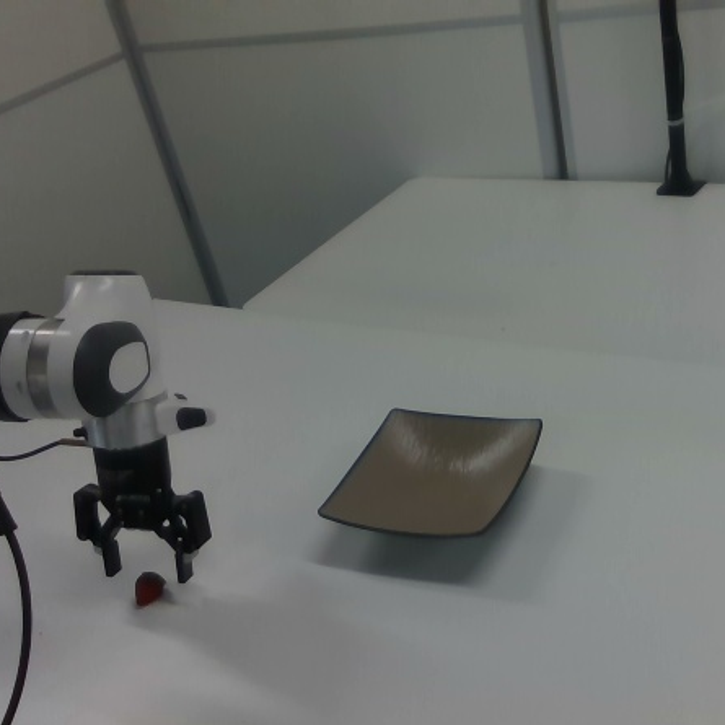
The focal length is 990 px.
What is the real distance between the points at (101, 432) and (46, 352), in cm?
13.8
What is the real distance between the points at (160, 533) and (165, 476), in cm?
6.2
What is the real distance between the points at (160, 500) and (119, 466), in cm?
6.0
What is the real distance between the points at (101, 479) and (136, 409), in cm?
9.4
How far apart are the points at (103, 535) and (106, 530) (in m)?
0.014
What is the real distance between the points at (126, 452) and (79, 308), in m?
0.179
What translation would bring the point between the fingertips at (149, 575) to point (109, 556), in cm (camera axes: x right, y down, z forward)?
-4.3, -2.3, -0.3
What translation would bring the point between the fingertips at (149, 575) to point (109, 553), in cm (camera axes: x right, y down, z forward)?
-4.3, -2.6, -0.3
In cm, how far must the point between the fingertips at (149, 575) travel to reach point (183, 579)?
5.1
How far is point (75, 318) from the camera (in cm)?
92.7
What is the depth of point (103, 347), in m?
0.914
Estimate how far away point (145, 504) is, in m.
1.068
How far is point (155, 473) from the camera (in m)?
1.050
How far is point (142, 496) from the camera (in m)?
1.066
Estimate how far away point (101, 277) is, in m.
0.969
